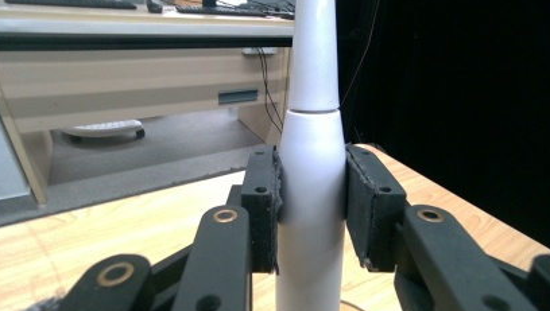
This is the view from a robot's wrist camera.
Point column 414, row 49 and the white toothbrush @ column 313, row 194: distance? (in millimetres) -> 1287
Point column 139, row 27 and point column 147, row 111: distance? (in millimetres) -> 413
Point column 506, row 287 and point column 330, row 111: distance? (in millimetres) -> 61
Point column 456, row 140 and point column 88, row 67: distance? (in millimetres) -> 1377
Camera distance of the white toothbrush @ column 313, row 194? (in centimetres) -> 9.3
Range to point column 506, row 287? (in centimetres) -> 4.9
